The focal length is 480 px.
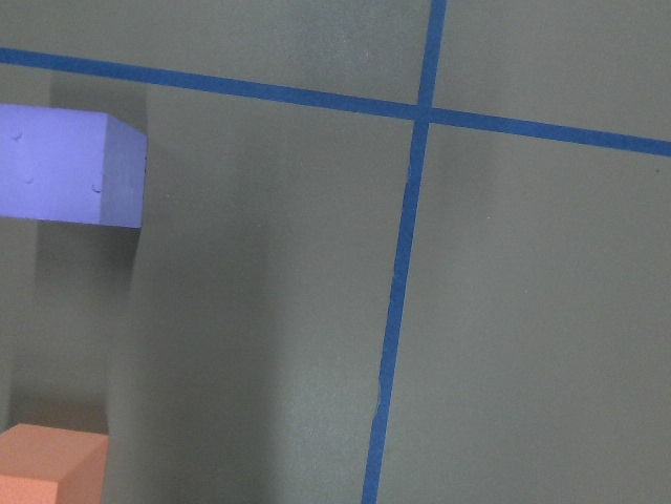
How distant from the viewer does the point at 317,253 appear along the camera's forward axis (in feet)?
1.063

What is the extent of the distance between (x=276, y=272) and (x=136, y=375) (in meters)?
0.115

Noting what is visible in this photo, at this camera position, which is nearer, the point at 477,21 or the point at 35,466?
the point at 35,466

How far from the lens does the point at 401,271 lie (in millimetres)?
326

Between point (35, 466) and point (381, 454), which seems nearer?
point (35, 466)

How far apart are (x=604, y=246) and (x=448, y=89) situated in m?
0.150

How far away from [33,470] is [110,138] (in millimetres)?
190

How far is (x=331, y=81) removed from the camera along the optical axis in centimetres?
32.1

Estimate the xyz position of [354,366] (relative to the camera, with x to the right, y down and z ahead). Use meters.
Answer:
(0.013, 0.079, 0.327)

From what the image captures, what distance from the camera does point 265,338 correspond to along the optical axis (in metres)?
0.324

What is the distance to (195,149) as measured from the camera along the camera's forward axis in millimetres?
320

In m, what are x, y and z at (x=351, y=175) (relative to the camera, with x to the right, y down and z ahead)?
(0.011, -0.050, 0.323)

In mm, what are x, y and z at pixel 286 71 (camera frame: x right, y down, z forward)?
(-32, -118, 320)

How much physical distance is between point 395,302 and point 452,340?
1.83 inches

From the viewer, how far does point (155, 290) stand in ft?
1.053

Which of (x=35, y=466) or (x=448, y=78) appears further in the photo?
(x=448, y=78)

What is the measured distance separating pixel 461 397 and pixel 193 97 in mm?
270

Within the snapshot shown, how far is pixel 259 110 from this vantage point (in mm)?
320

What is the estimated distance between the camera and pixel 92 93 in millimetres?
317

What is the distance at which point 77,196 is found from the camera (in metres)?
0.258

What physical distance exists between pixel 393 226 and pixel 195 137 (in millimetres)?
144
